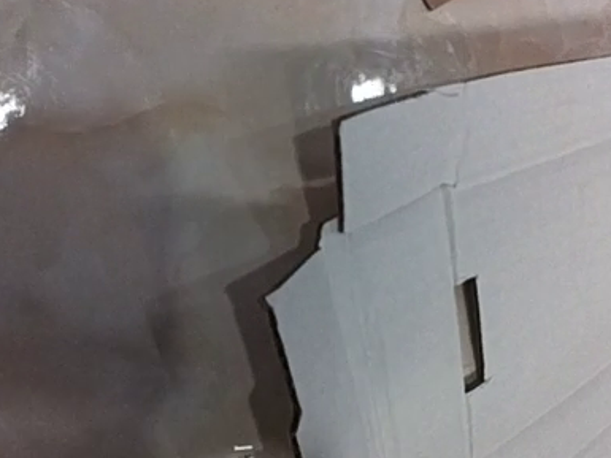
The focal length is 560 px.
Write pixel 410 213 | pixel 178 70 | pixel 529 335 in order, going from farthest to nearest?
pixel 529 335 > pixel 410 213 > pixel 178 70

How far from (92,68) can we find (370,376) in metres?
0.082

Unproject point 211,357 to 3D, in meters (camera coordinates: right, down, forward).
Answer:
(-0.018, 0.024, 0.105)

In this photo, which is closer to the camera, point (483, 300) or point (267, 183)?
point (267, 183)

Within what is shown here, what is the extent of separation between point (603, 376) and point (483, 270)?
0.075 metres

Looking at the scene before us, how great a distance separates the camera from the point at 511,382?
140 millimetres

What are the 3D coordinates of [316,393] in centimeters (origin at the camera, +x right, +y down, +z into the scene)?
(0.2, 3.4, 11.1)

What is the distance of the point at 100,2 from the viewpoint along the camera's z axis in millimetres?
89

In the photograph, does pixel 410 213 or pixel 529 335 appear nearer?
pixel 410 213

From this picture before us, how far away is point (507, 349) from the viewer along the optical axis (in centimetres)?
13.8

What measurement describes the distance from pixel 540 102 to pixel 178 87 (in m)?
0.092

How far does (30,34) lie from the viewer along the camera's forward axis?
8.4cm

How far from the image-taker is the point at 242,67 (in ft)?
0.336

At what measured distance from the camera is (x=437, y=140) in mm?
120

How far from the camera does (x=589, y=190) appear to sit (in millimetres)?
148

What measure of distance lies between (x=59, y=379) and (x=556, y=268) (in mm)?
126

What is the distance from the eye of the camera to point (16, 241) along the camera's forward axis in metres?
0.087

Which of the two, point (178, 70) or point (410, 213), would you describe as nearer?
point (178, 70)

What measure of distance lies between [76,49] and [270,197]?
45 mm

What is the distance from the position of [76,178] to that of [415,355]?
3.16 inches

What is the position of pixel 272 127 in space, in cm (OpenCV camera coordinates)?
(-0.6, -1.9, 10.6)

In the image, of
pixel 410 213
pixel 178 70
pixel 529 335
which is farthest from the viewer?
pixel 529 335

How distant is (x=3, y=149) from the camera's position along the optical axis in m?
0.084
